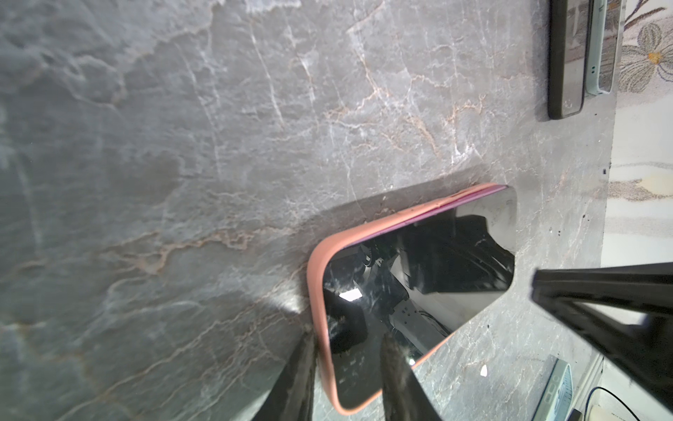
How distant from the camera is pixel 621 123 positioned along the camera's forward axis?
444 mm

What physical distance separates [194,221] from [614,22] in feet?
1.609

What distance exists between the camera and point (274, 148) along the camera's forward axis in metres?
0.083

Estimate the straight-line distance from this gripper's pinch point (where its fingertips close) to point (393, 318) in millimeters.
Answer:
28

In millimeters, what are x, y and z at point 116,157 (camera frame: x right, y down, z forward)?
(-59, -12, 61)

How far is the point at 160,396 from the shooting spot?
2.79 inches

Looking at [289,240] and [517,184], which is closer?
[289,240]

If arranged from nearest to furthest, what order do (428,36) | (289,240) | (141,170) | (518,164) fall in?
(141,170) → (289,240) → (428,36) → (518,164)

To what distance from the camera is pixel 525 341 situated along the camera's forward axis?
0.800 feet

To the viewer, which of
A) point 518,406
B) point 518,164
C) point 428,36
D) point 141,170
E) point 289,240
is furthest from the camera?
point 518,406

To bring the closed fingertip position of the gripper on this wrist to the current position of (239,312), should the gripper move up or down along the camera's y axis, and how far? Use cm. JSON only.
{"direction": "up", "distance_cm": 1.7}

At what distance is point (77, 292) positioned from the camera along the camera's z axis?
0.194ft

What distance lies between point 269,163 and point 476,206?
0.379ft

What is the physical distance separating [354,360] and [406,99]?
11.5 cm

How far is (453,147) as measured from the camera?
0.142 meters

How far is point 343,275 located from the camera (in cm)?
9.1

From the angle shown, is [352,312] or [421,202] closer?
[352,312]

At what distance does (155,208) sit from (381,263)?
8.0 cm

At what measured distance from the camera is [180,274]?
71 millimetres

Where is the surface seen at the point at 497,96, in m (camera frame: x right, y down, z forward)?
(0.107, -0.073, 0.165)

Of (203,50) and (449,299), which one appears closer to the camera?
(203,50)

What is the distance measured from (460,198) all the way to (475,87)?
0.071 meters

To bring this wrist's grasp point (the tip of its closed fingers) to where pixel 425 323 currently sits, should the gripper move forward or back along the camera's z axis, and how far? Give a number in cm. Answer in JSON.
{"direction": "forward", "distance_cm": 2.8}

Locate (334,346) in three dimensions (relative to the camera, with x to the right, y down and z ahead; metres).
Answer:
(-0.004, 0.051, 0.092)

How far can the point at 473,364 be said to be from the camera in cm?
18.3

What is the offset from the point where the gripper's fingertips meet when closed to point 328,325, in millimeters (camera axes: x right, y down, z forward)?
(-5, -9, -5)

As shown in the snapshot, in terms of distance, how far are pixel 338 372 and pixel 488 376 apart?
180 mm
